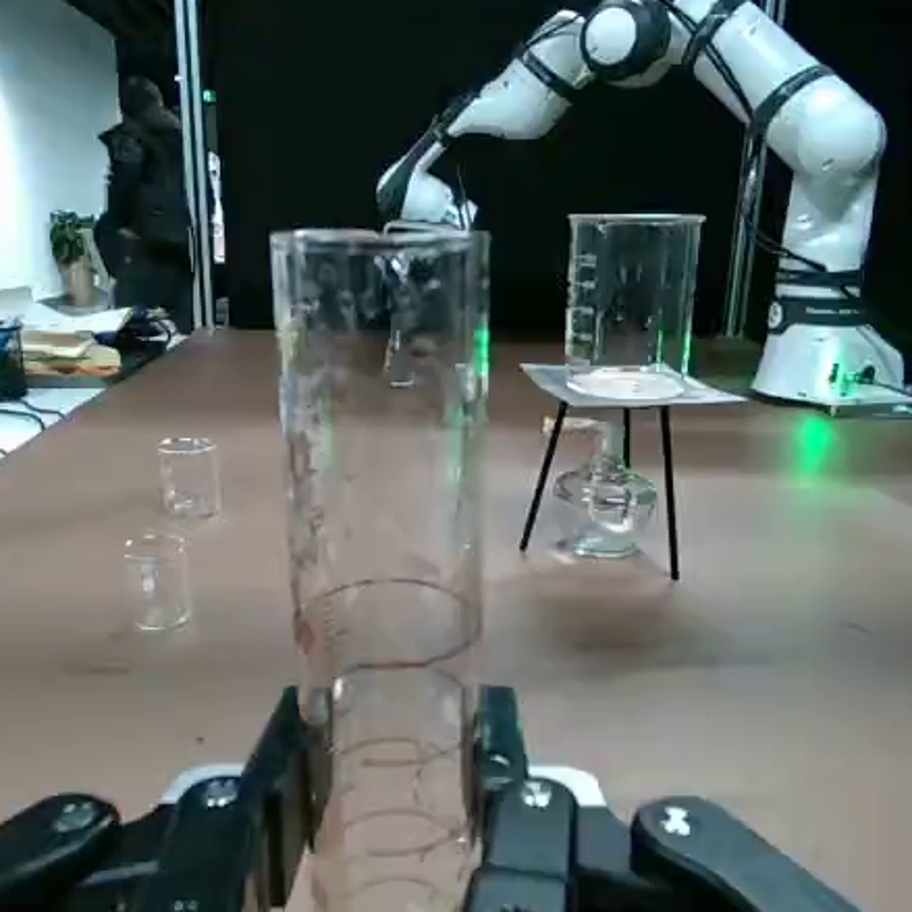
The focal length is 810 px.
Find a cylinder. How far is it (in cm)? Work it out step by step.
Position in the image: (383, 439)
Opposite edges: (293, 592), (480, 592)
Size in the image = 480 - 293 = 187 px
Actual size ~ 2.9 cm
Distance = focal length * actual size / size in the image = 810 * 2.9 / 187 = 12.6 cm
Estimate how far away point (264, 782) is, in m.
0.12
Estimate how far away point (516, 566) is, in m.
0.59
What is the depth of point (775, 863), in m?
0.09
